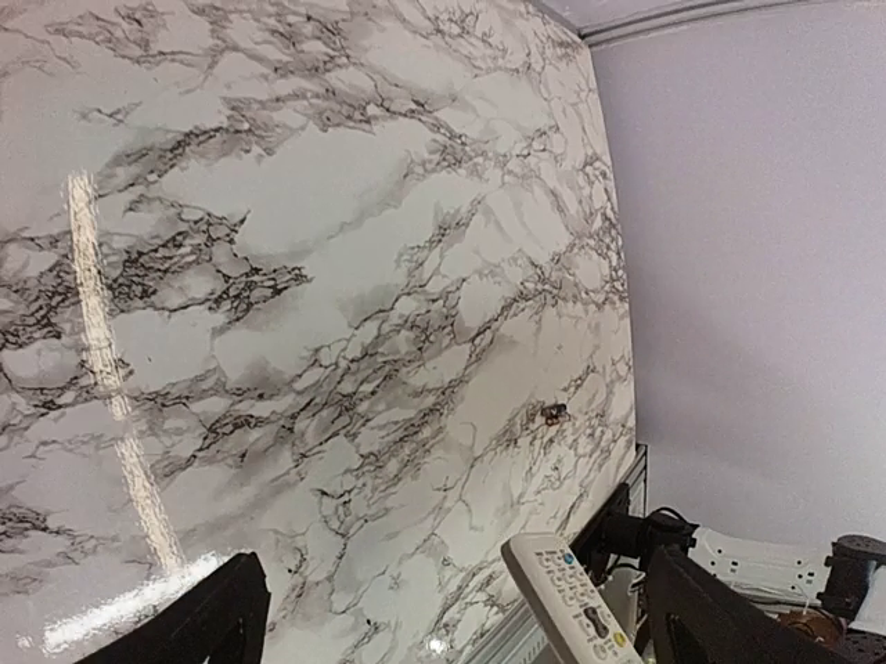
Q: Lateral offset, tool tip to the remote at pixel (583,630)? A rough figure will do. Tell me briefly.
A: Something like 6 centimetres to the right.
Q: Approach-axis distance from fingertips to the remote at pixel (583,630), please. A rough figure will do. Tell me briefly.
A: 5 centimetres from the fingertips.
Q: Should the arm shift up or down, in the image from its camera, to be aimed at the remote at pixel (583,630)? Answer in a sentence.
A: It's down.
